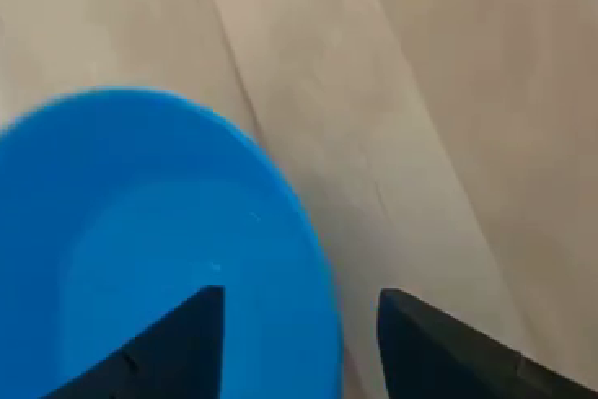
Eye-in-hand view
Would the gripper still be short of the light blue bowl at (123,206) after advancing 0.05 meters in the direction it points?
yes
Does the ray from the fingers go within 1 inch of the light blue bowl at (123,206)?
no
